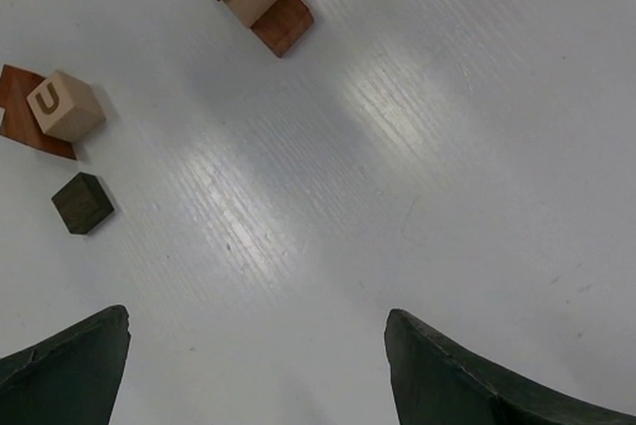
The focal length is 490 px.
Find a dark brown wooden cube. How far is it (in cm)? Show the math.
Location: (83, 204)
Edges: (70, 181), (95, 226)
Size in pixels = √((95 − 70)² + (226 − 181)²) = 51 px
True size ≈ 3.3 cm
Distance = focal length × true size ÷ size in pixels = 490 × 3.3 ÷ 51 = 31.7 cm
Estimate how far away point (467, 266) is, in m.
0.255
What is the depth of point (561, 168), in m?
0.241
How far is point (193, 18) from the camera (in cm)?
30.7
